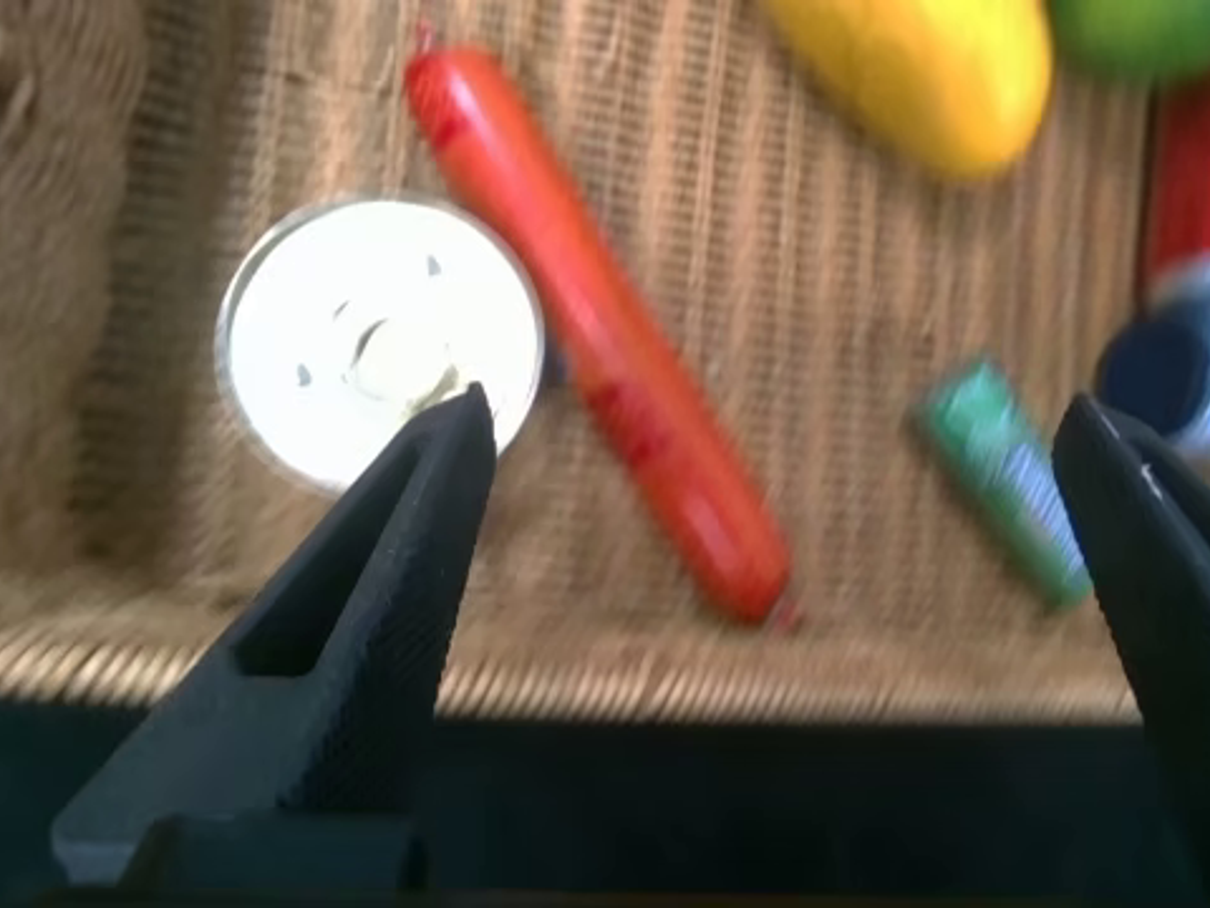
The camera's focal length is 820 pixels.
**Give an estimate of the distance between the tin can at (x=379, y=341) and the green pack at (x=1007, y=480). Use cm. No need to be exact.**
approximately 18 cm

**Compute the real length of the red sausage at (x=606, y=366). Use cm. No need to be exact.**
approximately 17 cm

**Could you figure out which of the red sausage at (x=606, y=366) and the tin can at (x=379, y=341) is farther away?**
the red sausage

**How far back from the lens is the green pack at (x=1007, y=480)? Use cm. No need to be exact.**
approximately 25 cm

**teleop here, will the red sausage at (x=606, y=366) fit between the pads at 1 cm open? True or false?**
false

